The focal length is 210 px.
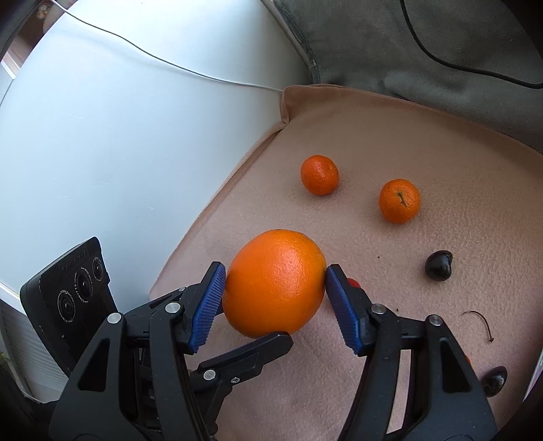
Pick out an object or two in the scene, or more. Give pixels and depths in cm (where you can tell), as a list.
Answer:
- dark cherry (438, 265): 11.1 cm
- loose stem (484, 319)

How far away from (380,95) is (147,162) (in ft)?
1.006

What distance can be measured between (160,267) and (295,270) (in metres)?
0.274

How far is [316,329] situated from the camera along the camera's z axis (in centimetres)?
15.0

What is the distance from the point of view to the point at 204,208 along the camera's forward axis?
0.990ft

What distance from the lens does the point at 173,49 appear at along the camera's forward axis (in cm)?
17.0

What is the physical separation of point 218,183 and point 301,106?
172 mm

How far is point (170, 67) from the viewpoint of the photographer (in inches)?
7.15

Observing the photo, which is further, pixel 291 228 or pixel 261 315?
pixel 291 228

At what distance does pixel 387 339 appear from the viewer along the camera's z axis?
0.178 feet

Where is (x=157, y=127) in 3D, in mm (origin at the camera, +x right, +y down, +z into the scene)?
(-140, -106, 210)

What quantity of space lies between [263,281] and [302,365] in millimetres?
99

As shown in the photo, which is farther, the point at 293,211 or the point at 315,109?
the point at 315,109

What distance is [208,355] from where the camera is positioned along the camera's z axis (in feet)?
0.606

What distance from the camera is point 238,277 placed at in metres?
0.113

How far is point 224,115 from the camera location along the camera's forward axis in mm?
257

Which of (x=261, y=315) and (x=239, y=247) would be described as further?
(x=239, y=247)

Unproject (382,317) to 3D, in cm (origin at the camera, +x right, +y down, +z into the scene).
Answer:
(4.3, 4.0, 6.7)
